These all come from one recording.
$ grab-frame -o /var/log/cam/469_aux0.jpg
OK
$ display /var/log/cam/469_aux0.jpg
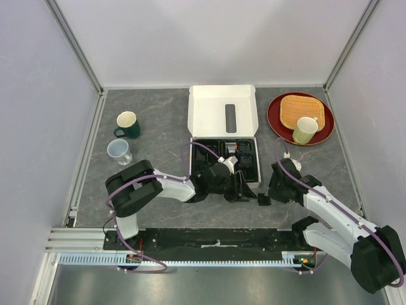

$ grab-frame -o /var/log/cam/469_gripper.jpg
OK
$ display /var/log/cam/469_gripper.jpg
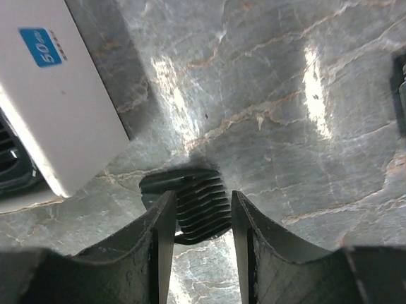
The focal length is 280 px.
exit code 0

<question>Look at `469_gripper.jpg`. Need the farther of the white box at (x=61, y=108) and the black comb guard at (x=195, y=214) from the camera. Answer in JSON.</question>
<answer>{"result": "black comb guard"}</answer>
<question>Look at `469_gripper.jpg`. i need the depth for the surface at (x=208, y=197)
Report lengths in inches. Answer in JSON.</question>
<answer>{"result_in": 6}</answer>
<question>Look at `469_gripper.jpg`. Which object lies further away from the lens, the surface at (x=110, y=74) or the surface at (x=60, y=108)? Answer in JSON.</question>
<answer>{"result": "surface at (x=110, y=74)"}</answer>
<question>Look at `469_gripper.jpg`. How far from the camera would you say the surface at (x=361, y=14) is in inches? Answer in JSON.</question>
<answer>{"result_in": 5}</answer>
